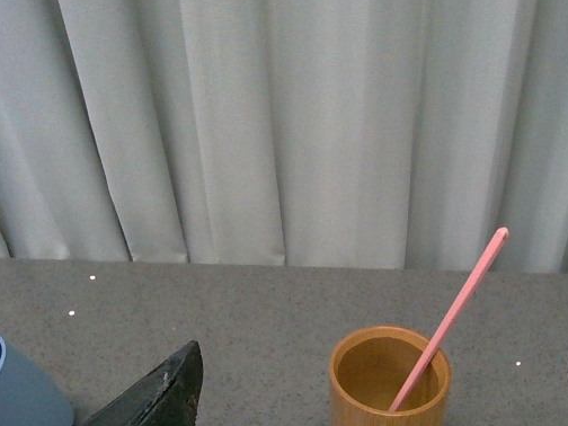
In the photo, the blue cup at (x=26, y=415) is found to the left of the gripper.
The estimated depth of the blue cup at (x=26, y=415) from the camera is 363 mm.
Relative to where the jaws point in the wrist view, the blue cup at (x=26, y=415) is 228 mm down.
